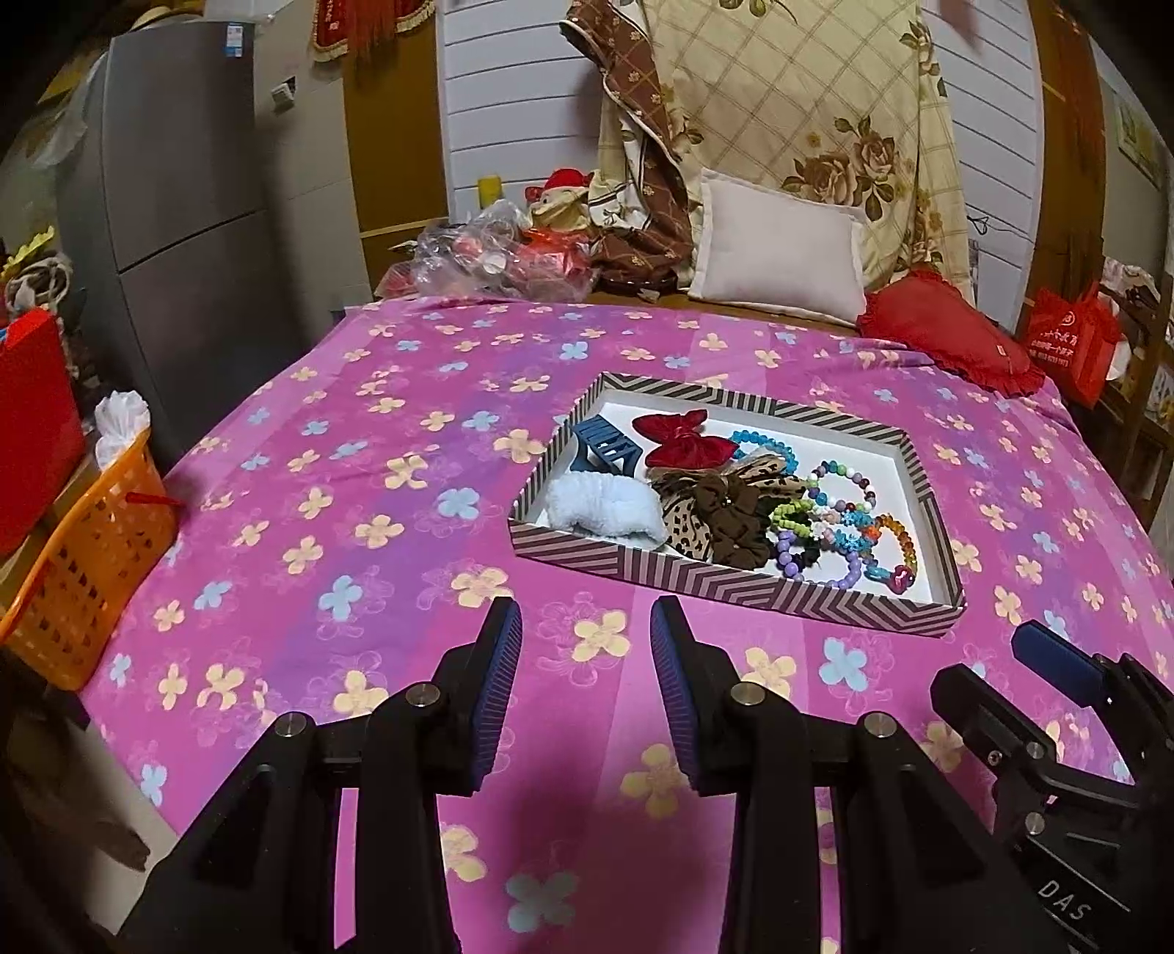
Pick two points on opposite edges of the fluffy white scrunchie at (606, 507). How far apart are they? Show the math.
Actual span ≈ 8.3 cm
Edge pixels: (545, 492), (663, 519)
Span in the image = √((663 - 545)² + (519 - 492)²) = 121 px
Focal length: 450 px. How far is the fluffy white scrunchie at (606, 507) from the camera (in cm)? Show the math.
Depth = focal length × actual span / span in the image = 450 × 8.3 / 121 = 30.9 cm
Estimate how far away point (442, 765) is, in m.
0.064
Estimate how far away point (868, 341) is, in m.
0.605
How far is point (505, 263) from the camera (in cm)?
89.5
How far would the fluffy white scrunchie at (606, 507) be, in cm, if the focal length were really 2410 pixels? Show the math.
Depth = focal length × actual span / span in the image = 2410 × 8.3 / 121 = 165.3 cm
